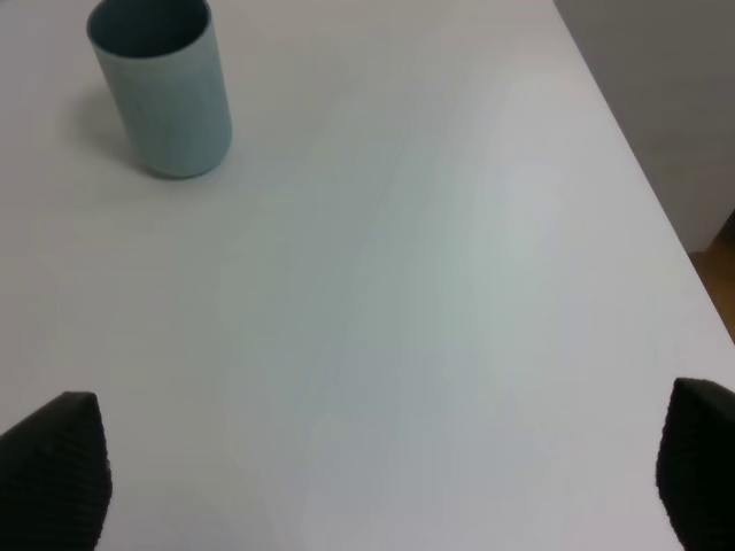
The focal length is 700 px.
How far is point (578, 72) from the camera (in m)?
0.573
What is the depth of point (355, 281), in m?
0.429
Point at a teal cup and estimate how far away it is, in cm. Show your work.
Pixel: (149, 79)
Edge pixels: (113, 95), (221, 74)
Size in the image = √((221 − 113)² + (95 − 74)²) = 110 px
Actual size ≈ 6.4 cm
Depth = focal length × actual size ÷ size in the image = 700 × 6.4 ÷ 110 = 40.7 cm
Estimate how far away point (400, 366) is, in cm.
39.3
